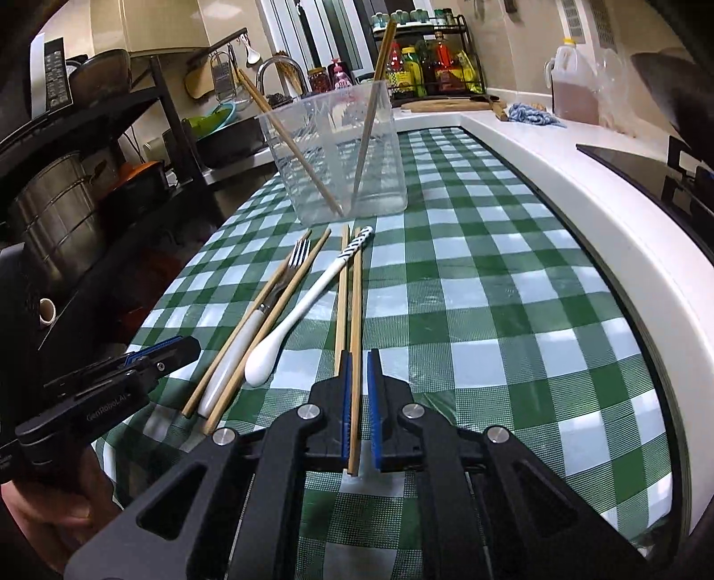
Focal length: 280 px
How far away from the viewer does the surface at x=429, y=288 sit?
20.1 centimeters
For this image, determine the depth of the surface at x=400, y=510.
9.6 centimeters
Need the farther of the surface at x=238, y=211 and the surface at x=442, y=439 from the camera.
The surface at x=238, y=211
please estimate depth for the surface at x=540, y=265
18.8 centimeters
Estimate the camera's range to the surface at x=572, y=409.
10.5 centimeters
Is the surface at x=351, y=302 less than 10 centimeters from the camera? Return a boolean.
False
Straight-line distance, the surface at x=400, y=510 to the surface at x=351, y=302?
14.9 centimeters
